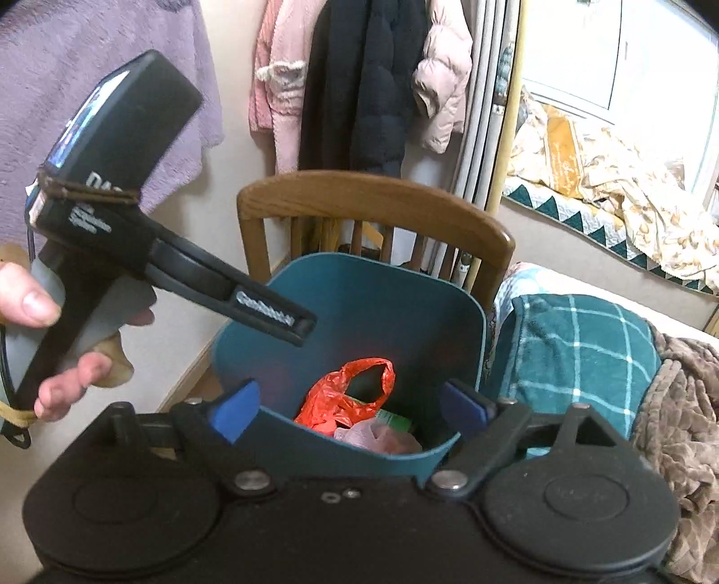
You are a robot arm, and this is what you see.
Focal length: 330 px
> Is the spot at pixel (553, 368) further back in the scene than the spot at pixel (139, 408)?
No.
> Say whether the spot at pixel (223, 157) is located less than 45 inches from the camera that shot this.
Yes.
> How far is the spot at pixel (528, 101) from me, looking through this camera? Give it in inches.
Roughly 53.6 inches.
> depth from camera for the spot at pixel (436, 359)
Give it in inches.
Roughly 15.8 inches.
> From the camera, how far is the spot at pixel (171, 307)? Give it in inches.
Roughly 34.9 inches.
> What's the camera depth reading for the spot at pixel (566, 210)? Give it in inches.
Roughly 47.3 inches.
